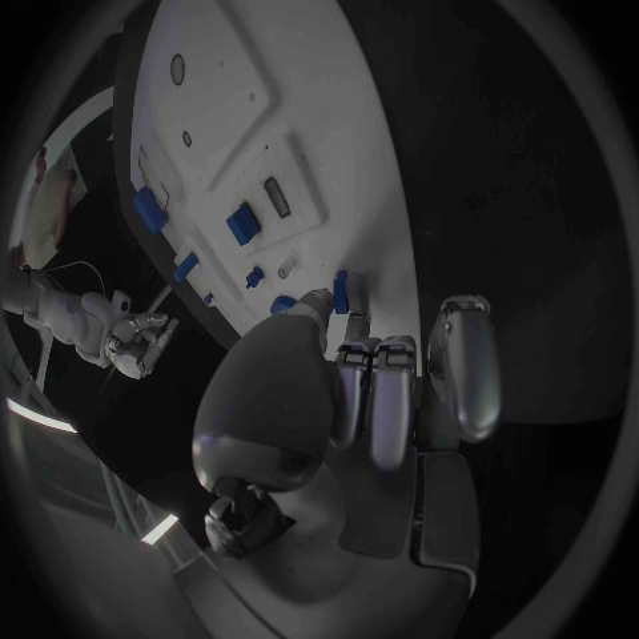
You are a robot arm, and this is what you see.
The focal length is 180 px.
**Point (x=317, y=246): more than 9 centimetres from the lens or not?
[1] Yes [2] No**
[1] Yes

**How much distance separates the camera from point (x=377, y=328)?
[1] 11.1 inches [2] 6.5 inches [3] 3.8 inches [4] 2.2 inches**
[2] 6.5 inches

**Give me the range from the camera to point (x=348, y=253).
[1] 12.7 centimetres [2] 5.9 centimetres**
[1] 12.7 centimetres

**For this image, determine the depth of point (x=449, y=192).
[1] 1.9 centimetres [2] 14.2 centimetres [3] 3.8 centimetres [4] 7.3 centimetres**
[4] 7.3 centimetres

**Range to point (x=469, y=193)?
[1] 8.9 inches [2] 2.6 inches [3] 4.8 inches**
[2] 2.6 inches

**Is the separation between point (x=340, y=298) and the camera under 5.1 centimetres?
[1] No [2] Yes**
[1] No

